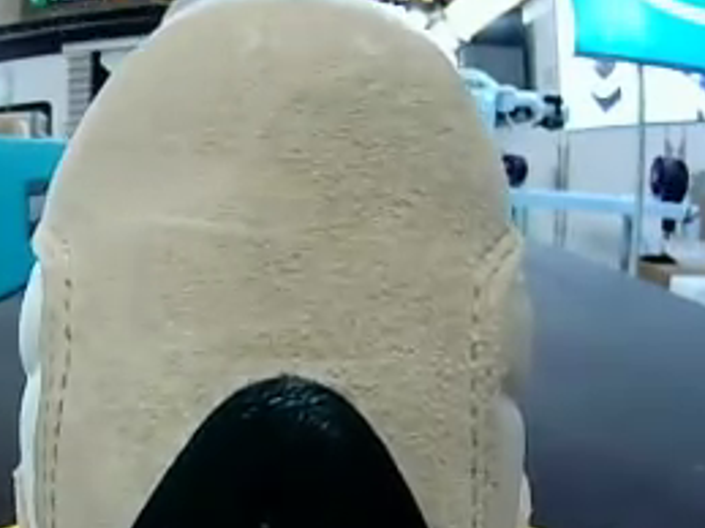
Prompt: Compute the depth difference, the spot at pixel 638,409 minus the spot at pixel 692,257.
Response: Around -67.5 in, I think.

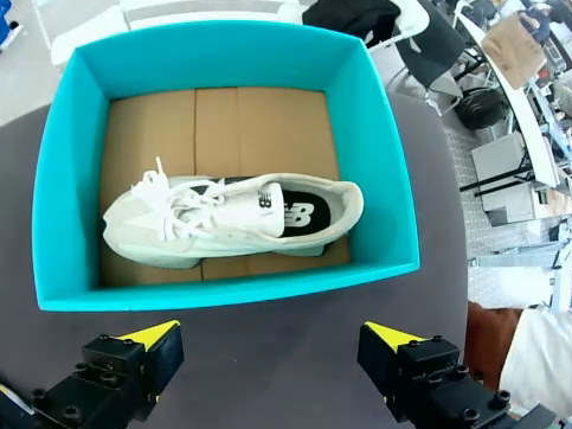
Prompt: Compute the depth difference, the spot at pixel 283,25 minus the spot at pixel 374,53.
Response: Around -51.0 in, I think.

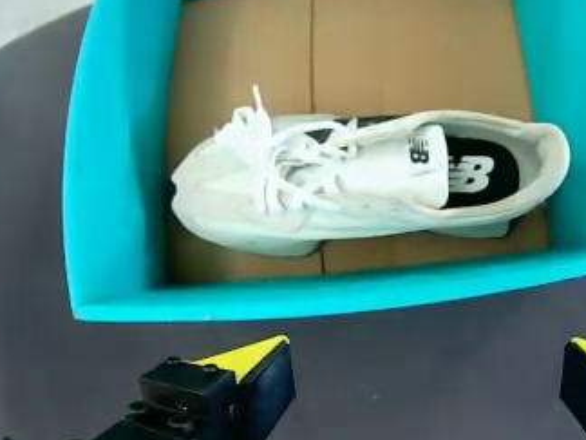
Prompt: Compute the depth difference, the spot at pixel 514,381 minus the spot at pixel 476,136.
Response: Around 2.2 in, I think.

